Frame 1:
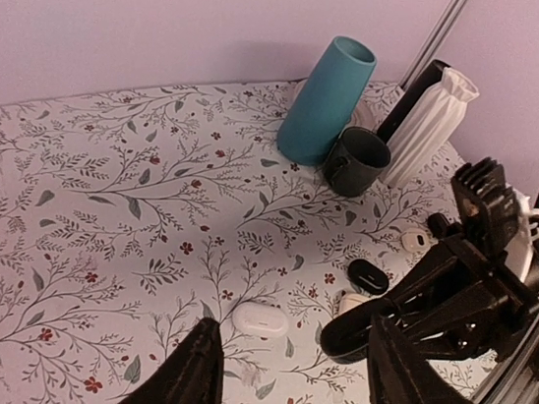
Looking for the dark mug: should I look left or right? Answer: right
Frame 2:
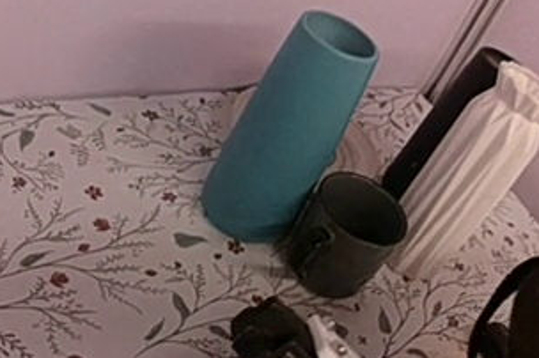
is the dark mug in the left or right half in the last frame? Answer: right
